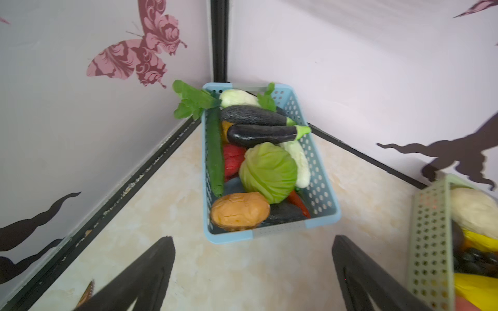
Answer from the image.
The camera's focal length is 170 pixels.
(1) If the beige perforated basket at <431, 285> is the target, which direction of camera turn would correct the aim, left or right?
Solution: right
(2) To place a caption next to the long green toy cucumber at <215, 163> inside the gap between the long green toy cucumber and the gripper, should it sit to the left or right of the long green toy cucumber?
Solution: right
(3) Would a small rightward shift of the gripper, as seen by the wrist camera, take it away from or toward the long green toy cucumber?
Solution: away from
